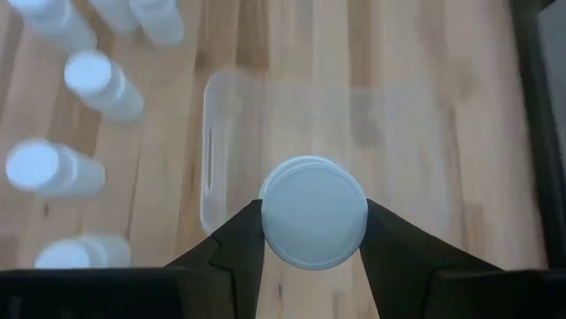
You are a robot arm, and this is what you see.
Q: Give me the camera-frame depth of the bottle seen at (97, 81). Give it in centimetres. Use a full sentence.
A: The camera is separated from the bottle seen at (97, 81) by 22.7 cm.
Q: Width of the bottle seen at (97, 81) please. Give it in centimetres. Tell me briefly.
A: The bottle seen at (97, 81) is approximately 4.1 cm in width.
